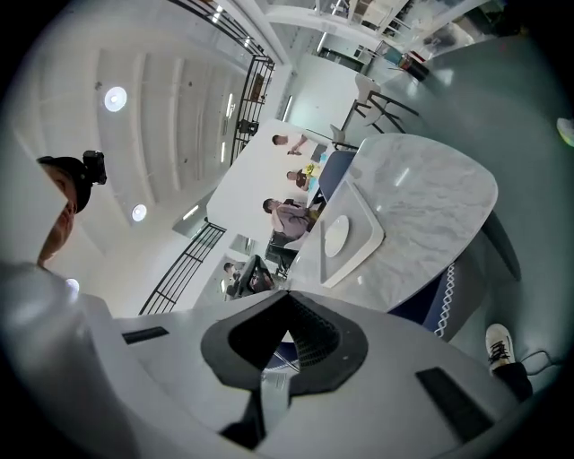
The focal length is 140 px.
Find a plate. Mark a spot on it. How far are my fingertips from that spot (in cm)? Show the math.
Where the fingertips would meet: pixel (279, 290), depth: about 10.7 cm
Plate: pixel (337, 236), depth: about 45.7 cm
Ahead = object depth - fingertip depth = 45.7 - 10.7 = 35.0 cm
Right of the fingertips: about 18.0 cm
Down from the fingertips: about -1.9 cm
Total distance = sqrt(ahead^2 + right^2 + down^2) = sqrt(35.0^2 + 18.0^2 + (-1.9)^2) = 39.4 cm
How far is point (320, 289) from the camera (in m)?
0.45
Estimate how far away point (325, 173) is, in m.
0.89
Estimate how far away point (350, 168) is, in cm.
60.5
